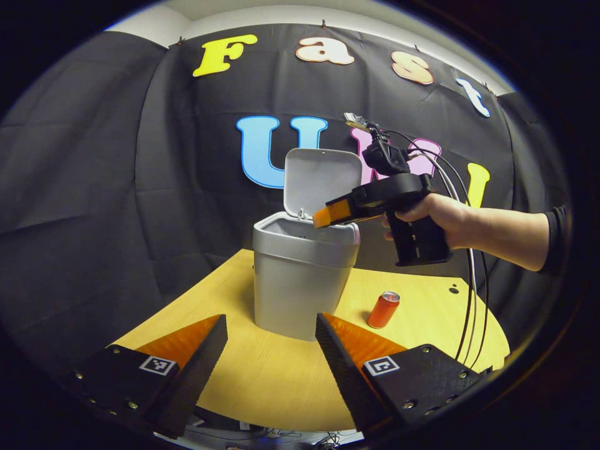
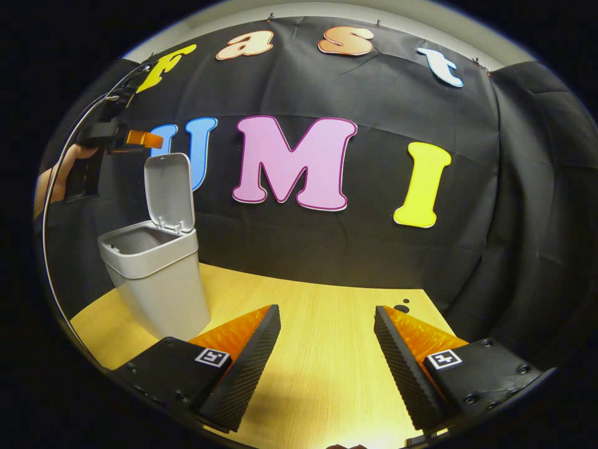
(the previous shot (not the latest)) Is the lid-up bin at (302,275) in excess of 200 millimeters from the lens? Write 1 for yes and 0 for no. 1
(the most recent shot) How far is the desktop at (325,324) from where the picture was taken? About 477 millimeters.
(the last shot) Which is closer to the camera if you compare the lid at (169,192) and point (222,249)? I'd say the lid at (169,192).
